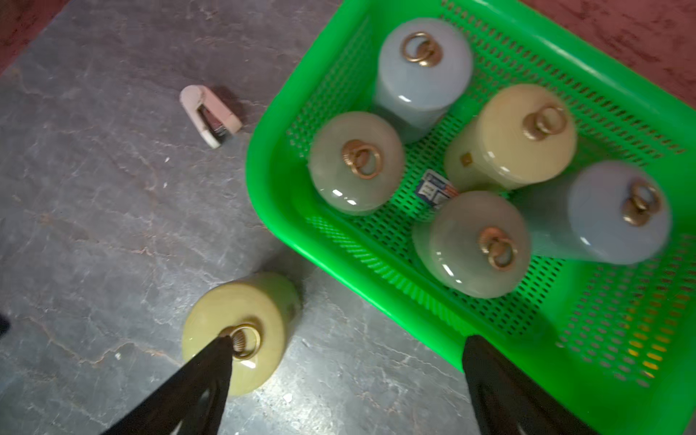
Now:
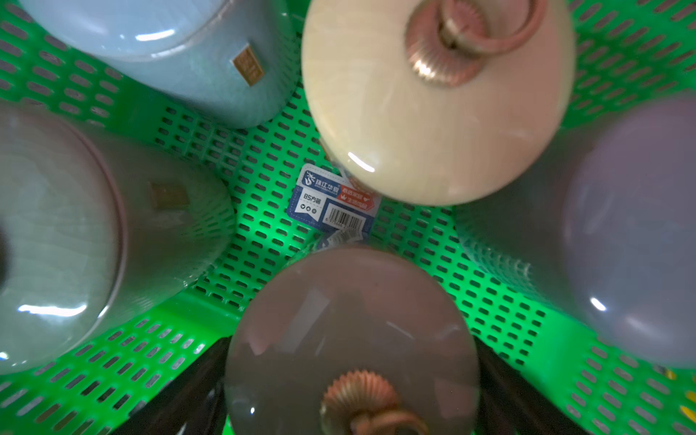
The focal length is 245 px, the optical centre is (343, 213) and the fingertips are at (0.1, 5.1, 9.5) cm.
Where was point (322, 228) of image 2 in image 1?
[431, 204]
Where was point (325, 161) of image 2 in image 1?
[439, 169]
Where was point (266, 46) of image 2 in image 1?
[445, 113]
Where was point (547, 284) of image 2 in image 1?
[560, 237]
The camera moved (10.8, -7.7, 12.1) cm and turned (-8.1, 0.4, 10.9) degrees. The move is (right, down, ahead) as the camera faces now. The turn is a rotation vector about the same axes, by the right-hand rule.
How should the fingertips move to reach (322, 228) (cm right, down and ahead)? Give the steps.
Same point in image 1: (431, 204)
Lens distortion: small
Corrected for the turn = (431, 204) rotated by (8.1, -0.4, -10.9) degrees = (424, 152)
Disparity in x = 424 - 322 = 102 px
Pixels from centre = 424 - 343 = 81 px
Depth = (focal length · move right - pixels from centre · move ahead) / disparity = (245 · 10.8 - 81 · 12.1) / 102 = (2646 - 980.1) / 102 = 1665.9 / 102 = 16.3 cm
Right of the camera = (x - centre x) · depth / focal length = (322 - 343) · 16.3 / 245 = -1.4 cm
Down from the camera = (y - centre y) · depth / focal length = (228 - 213) · 16.3 / 245 = 1.0 cm
Offset = (right, down, depth) - fingertips = (-1.4, 1.0, 16.3) - (0.1, 5.1, 9.5) = (-1.5, -4.1, 6.8) cm
If I closed now, would that point be between the fingertips? no
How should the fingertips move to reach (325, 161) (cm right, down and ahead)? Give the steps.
Same point in image 1: (439, 169)
Lens distortion: small
Corrected for the turn = (439, 169) rotated by (8.1, -0.4, -10.9) degrees = (427, 114)
Disparity in x = 427 - 325 = 102 px
Pixels from centre = 427 - 343 = 84 px
Depth = (focal length · move right - pixels from centre · move ahead) / disparity = (245 · 10.8 - 84 · 12.1) / 102 = (2646 - 1016.4) / 102 = 1629.6 / 102 = 16.0 cm
Right of the camera ≈ -1.2 cm
Down from the camera ≈ -3.1 cm
Offset = (right, down, depth) - fingertips = (-1.2, -3.1, 16.0) - (0.1, 5.1, 9.5) = (-1.3, -8.2, 6.5) cm
If I closed now, would that point be between the fingertips? no
